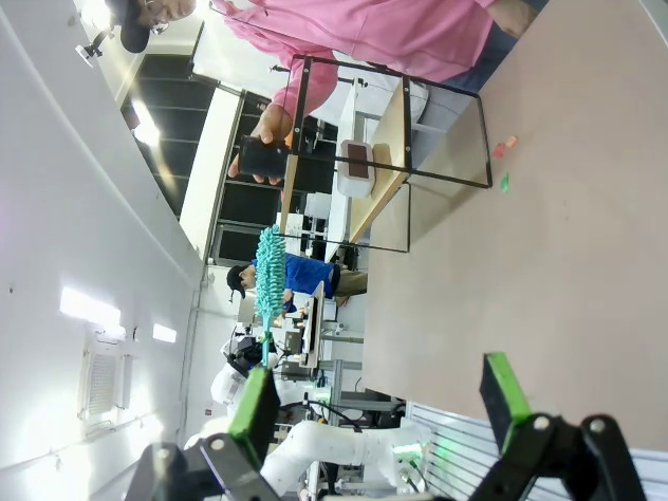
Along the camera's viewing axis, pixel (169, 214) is 400 centimetres out.
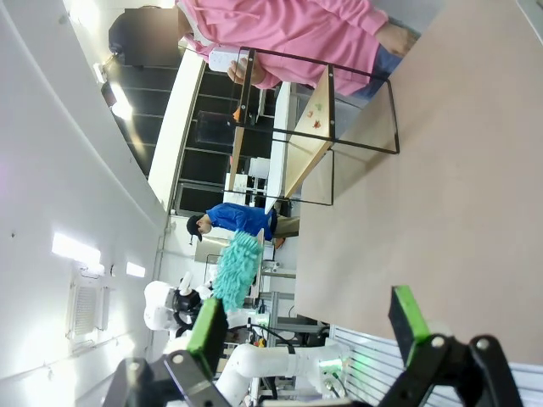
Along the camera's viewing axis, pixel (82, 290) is 264 centimetres out.
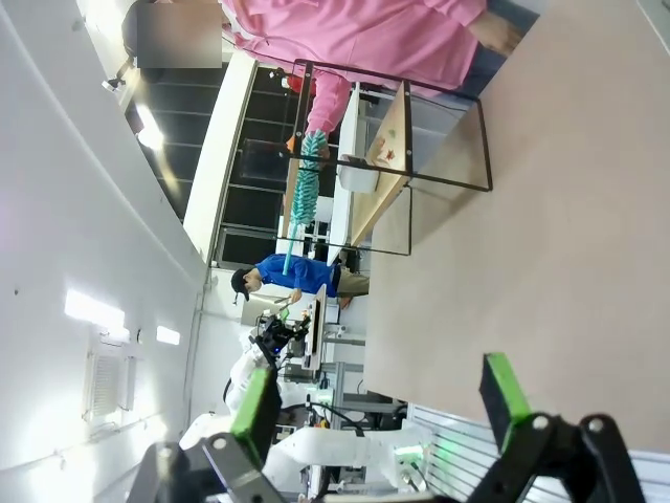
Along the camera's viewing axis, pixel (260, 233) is 481 centimetres out.
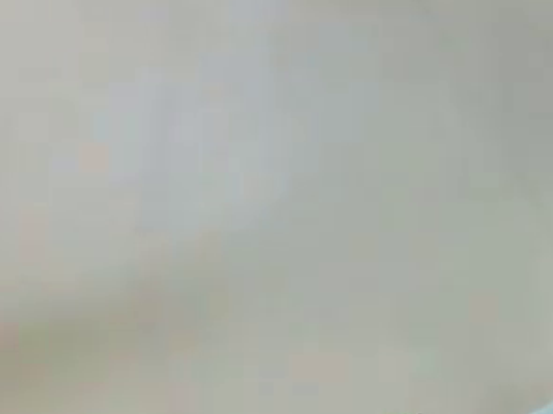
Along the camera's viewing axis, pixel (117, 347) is 33 centimetres out.
